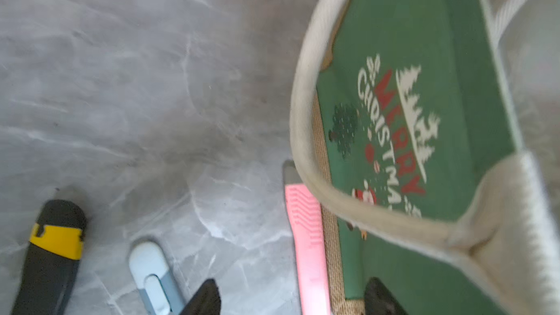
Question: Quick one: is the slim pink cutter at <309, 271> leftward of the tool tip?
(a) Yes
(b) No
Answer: b

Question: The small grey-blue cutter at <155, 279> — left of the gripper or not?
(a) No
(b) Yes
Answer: b

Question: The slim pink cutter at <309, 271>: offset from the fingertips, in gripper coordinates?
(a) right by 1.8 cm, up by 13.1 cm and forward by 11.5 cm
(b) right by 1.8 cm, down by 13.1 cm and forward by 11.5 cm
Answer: b

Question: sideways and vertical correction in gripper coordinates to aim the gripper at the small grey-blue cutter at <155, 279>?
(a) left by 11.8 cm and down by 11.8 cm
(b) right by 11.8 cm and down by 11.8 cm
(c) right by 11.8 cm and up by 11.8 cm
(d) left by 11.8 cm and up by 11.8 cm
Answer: a

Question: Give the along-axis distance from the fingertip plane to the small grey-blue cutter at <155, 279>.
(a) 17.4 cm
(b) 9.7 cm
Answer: b

